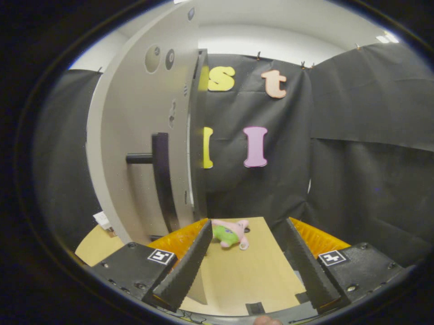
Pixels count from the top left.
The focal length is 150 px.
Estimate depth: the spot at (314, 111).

about 73.3 cm

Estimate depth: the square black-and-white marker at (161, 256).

about 7.1 cm

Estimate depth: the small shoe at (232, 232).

about 56.7 cm

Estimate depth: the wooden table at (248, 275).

about 39.0 cm

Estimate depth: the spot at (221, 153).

about 90.1 cm

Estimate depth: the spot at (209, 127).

about 88.8 cm

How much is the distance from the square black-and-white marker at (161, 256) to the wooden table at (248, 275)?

about 54.2 cm

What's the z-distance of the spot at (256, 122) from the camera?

about 83.8 cm

